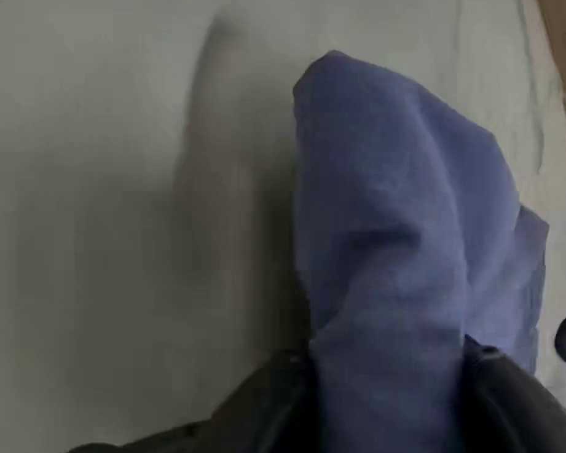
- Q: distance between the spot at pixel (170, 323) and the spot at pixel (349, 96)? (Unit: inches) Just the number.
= 3.0
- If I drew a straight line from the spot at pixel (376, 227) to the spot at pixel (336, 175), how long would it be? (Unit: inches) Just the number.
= 0.7
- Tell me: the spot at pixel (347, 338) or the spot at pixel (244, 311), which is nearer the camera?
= spot at pixel (347, 338)
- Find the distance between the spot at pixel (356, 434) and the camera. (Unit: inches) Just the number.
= 2.8
